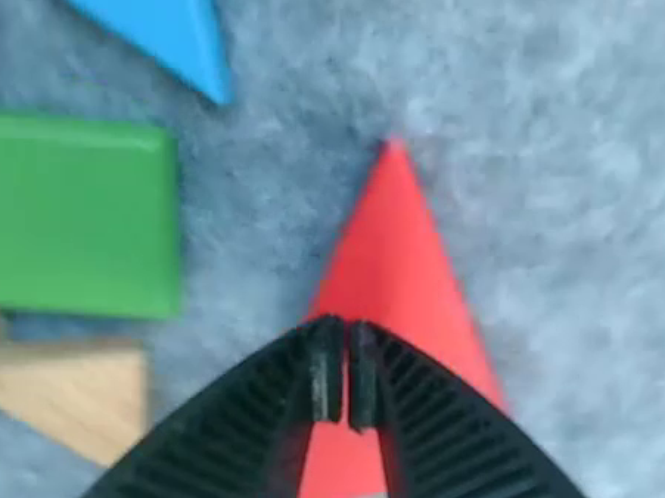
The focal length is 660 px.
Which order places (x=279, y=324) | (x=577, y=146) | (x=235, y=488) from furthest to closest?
(x=279, y=324)
(x=577, y=146)
(x=235, y=488)

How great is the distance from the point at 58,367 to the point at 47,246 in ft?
0.083

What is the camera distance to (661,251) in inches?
4.72

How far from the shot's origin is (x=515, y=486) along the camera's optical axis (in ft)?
0.280

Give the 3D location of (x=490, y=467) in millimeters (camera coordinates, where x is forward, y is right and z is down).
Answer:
(89, 21, 29)

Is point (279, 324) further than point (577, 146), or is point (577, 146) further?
point (279, 324)

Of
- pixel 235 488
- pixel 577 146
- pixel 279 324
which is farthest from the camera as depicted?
pixel 279 324

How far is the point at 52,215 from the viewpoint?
12.2cm

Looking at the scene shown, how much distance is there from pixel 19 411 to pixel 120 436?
20mm

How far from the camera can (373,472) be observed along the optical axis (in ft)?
0.486

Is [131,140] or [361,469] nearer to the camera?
[131,140]

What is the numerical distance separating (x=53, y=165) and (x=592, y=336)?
104 millimetres

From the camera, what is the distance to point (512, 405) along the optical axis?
0.451 feet

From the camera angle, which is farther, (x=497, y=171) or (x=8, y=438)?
(x=8, y=438)

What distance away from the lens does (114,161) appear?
117mm

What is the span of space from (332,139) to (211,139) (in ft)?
0.071

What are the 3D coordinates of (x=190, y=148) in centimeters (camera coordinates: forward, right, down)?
(12.1, -2.5, -1.8)

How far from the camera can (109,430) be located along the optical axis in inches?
5.59

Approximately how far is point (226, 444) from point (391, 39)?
68 millimetres

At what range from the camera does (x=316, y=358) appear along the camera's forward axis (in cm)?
11.6

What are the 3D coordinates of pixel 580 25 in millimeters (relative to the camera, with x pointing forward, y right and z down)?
(105, 41, -37)

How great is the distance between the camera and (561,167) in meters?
0.115

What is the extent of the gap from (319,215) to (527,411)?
0.060 m
